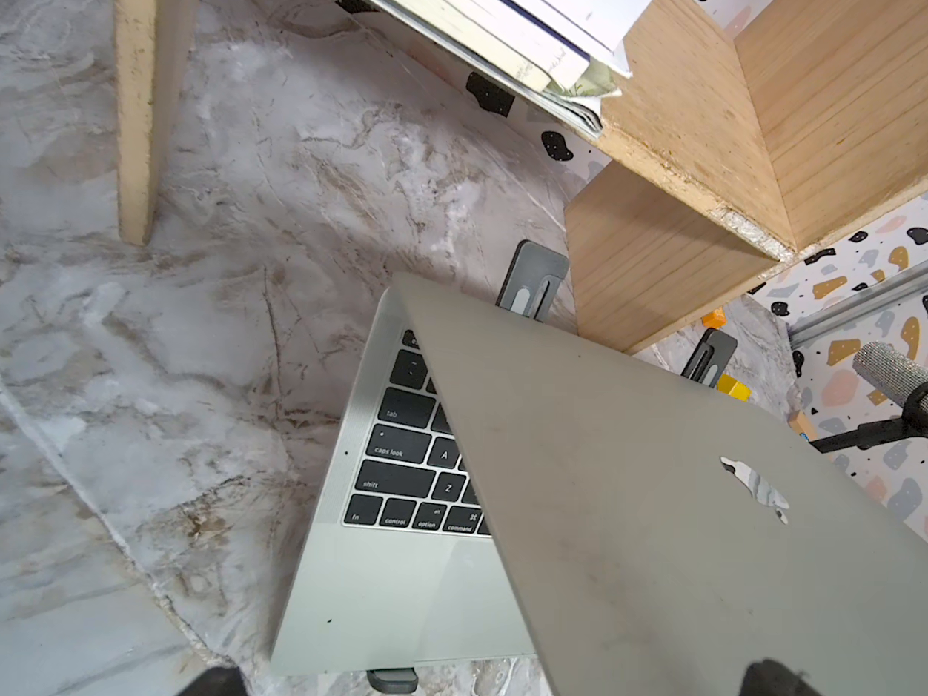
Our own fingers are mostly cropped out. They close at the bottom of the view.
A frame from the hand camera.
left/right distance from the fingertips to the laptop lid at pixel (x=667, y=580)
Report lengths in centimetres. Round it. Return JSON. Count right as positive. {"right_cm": 5}
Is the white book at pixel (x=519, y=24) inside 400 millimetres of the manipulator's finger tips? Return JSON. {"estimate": true}
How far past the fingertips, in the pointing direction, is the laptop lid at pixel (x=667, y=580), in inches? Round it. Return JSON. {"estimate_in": 2}
